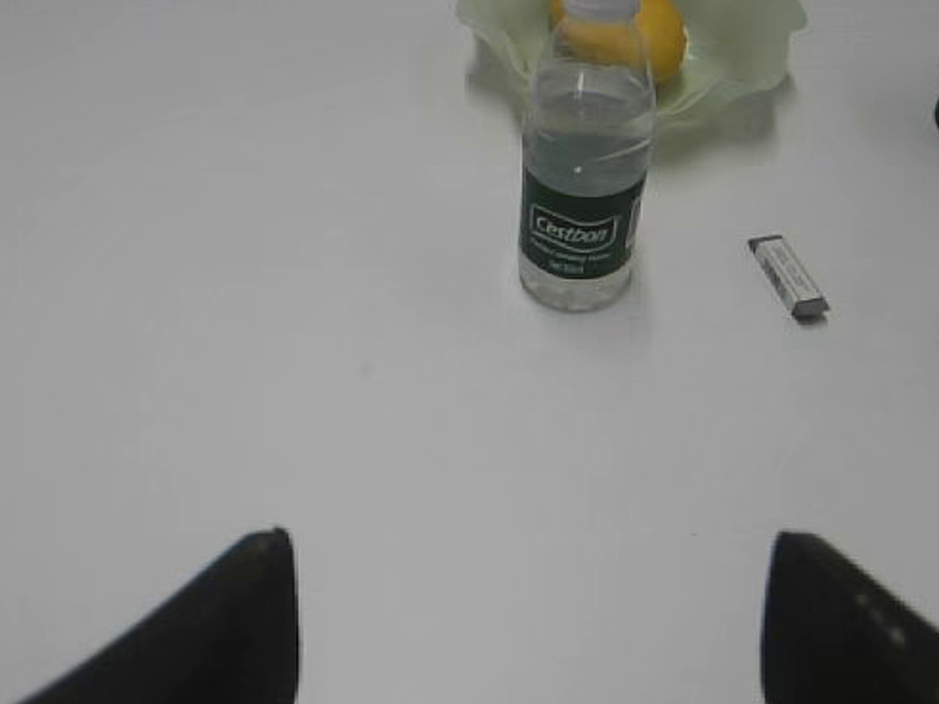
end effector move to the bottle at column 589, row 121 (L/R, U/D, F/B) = right 1.2 in, then up 0.9 in, then forward 12.2 in
